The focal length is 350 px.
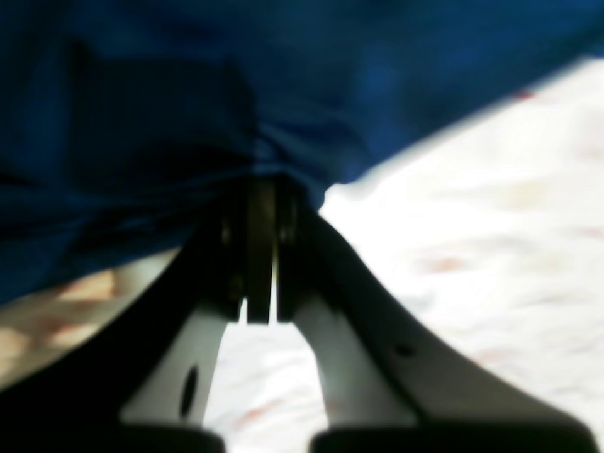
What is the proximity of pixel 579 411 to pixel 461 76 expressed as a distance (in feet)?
0.633

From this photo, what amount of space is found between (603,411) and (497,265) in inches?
5.32

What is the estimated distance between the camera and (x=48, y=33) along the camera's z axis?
0.077 metres

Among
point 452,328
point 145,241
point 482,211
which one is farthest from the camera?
point 452,328

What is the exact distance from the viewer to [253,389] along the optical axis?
14.7 centimetres

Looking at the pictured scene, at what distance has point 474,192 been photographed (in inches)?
4.66

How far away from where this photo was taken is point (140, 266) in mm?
104

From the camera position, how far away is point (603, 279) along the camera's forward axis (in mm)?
147

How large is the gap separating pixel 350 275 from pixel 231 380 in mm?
95

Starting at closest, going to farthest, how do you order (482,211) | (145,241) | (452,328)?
(145,241), (482,211), (452,328)

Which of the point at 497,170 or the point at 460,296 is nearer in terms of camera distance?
the point at 497,170

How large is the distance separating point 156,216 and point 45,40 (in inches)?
2.01

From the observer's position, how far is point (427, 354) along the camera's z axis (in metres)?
0.059

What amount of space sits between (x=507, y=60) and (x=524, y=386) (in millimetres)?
151

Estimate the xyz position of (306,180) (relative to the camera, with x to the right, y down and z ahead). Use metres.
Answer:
(0.001, -0.014, 0.102)

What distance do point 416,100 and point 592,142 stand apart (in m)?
0.060

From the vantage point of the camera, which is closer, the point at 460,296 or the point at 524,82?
the point at 524,82

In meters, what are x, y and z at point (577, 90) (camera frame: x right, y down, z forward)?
(0.079, -0.040, 0.108)

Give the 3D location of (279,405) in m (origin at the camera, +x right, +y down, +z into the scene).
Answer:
(-0.011, 0.080, 0.154)

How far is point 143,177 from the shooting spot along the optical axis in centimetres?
9.5

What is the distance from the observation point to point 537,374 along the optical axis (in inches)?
6.75

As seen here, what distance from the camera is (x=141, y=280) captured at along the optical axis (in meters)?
0.106
